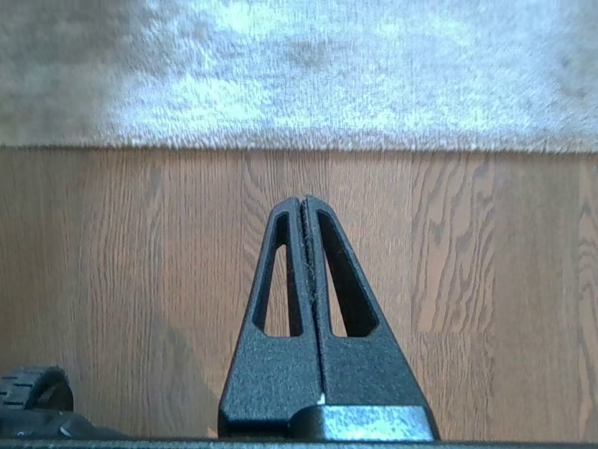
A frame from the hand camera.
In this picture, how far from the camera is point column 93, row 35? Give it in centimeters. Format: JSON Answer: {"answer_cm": 58.1}
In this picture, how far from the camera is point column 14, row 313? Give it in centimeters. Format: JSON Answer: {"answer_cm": 57.5}
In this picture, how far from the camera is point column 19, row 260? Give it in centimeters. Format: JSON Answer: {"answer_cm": 57.8}
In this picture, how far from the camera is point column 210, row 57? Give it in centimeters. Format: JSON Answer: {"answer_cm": 59.2}
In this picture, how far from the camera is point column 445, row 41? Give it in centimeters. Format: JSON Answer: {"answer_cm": 61.6}
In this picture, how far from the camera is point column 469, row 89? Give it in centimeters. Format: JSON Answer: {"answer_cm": 61.7}
